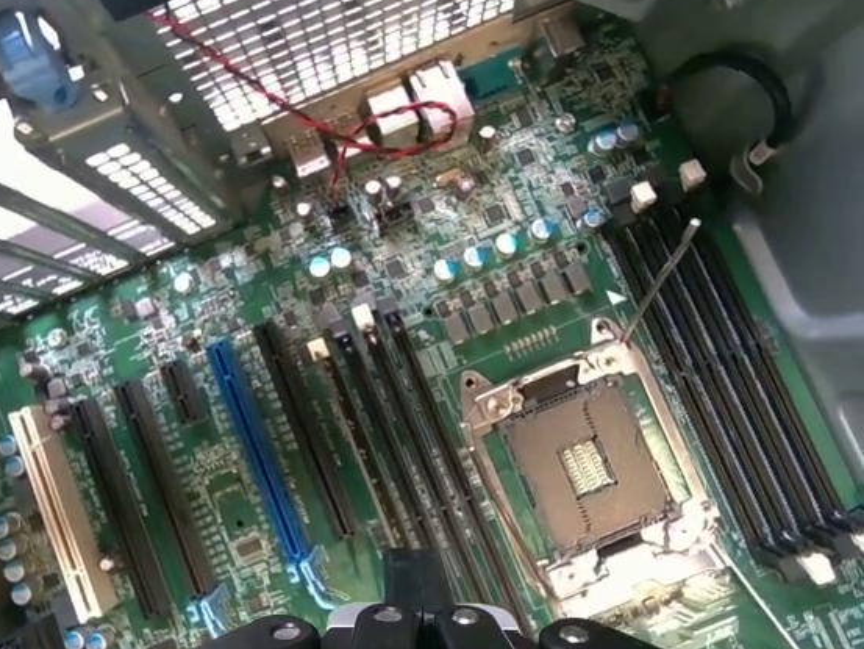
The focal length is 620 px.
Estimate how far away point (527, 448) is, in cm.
24.1
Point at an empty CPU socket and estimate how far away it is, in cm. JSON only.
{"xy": [585, 468], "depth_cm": 24.0}
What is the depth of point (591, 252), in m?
0.25
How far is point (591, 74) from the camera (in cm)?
25.4
